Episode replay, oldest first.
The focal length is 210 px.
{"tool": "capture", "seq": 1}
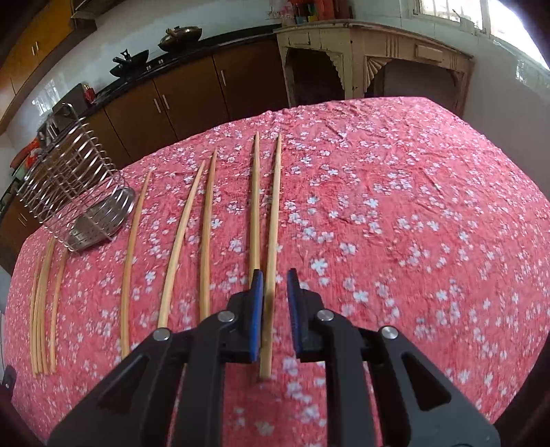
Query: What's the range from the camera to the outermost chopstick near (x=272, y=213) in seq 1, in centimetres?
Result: 18 cm
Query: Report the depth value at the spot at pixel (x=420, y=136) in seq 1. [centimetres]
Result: 24 cm
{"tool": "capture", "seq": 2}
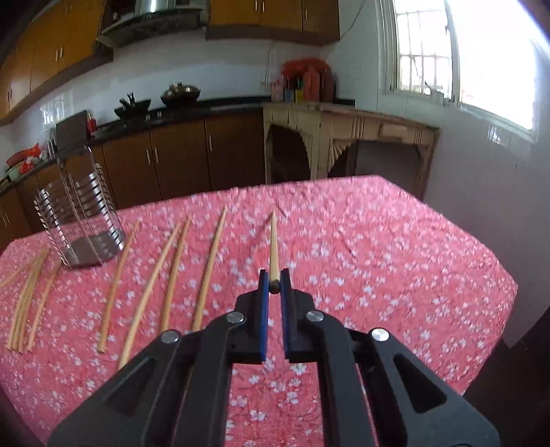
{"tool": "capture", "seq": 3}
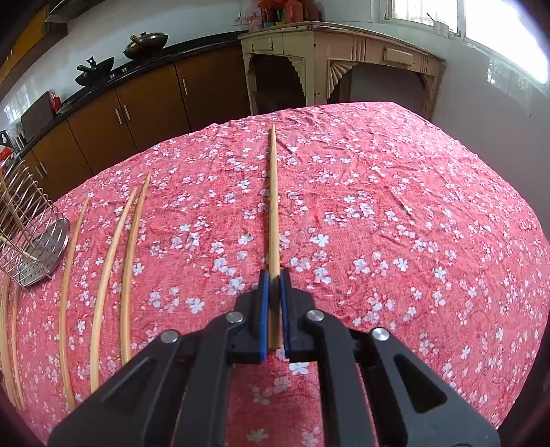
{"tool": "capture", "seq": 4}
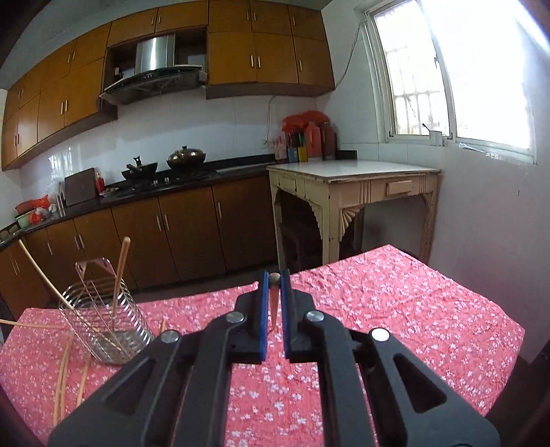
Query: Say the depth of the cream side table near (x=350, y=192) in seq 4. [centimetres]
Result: 74 cm
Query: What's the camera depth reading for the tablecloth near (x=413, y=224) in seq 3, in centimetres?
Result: 15 cm
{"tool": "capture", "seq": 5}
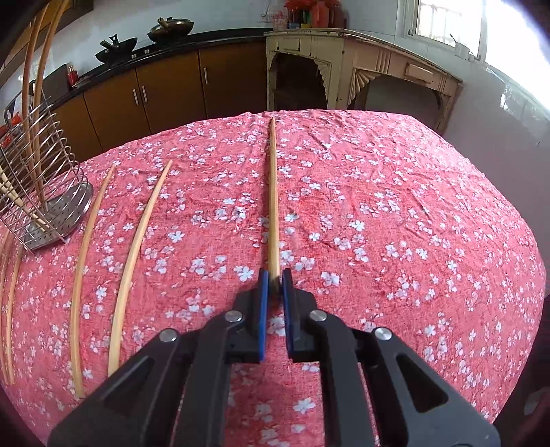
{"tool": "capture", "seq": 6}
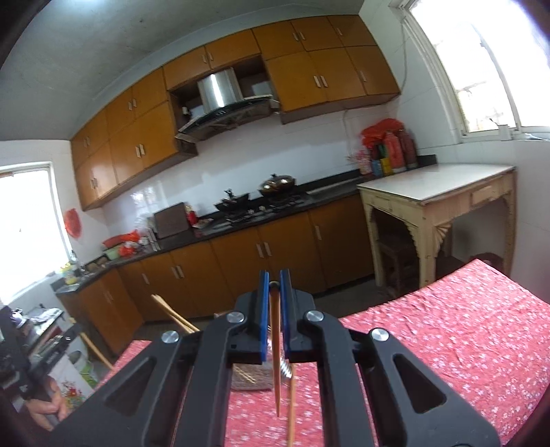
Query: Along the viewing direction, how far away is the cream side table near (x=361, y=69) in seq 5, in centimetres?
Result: 48 cm
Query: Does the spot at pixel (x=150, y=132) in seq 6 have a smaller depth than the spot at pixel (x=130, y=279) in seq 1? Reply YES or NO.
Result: NO
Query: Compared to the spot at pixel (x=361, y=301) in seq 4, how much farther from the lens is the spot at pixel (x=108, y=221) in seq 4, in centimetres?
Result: 77 cm
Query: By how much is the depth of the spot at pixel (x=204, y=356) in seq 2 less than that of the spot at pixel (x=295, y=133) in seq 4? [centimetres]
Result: 179 cm
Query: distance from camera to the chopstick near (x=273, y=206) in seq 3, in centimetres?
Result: 17 cm
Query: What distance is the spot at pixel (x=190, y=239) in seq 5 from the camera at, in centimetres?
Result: 15 cm
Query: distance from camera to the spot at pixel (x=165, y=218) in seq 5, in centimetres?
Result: 16 cm
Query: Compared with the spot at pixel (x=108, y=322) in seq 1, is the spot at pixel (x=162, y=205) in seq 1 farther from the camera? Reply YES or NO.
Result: YES
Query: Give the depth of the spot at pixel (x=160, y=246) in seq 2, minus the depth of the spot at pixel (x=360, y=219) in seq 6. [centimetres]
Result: -116 cm
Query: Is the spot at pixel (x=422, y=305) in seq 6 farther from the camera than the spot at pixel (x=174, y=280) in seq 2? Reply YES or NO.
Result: YES
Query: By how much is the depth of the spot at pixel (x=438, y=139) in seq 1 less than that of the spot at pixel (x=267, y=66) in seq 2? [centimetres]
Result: 133 cm
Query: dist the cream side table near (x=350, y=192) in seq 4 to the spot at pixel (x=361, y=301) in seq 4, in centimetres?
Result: 46 cm
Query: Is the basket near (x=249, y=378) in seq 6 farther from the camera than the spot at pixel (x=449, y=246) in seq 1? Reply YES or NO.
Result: YES
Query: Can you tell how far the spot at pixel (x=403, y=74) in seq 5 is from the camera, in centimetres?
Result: 51 cm
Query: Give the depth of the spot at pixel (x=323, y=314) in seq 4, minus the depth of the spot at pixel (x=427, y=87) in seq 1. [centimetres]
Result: -76 cm
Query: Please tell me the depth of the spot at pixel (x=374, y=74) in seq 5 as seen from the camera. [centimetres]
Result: 50 cm
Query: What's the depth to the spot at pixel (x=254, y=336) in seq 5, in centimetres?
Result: 7 cm
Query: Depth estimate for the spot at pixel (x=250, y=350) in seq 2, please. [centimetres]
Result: 7 cm
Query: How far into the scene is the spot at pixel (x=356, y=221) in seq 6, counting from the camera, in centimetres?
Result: 146 cm
